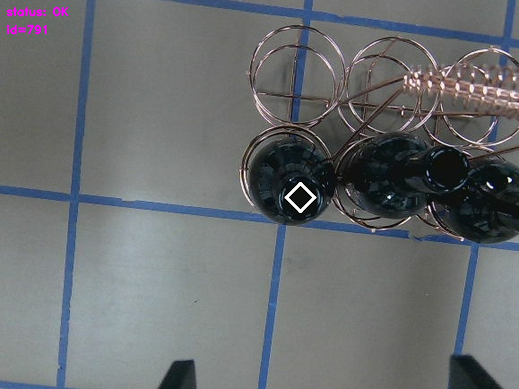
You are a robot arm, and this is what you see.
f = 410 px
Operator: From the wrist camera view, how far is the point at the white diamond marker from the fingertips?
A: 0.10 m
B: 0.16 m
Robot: A: 0.10 m
